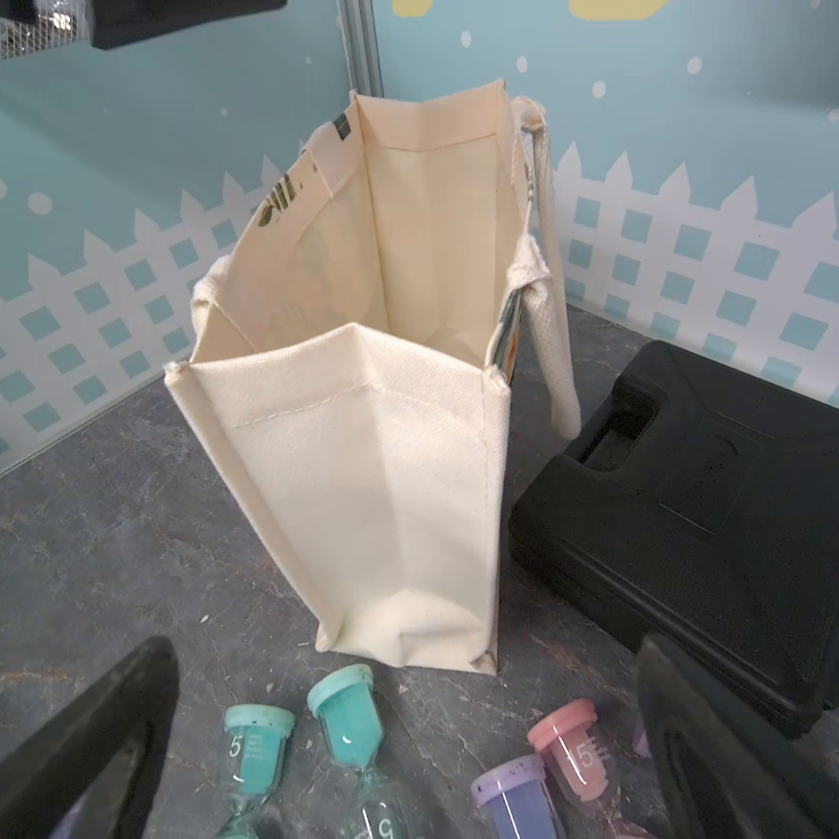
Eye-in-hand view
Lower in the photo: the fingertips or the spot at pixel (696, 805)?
The spot at pixel (696, 805).
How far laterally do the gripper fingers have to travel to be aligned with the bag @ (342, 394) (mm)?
Left: 26 millimetres.
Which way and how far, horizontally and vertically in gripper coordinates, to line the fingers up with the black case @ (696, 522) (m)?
Right: 0.189 metres, then down: 0.116 metres.
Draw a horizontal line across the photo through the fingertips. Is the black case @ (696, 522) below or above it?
Above.
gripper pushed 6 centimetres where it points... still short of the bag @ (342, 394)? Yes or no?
Yes.
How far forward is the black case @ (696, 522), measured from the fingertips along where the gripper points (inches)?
7.3 inches.
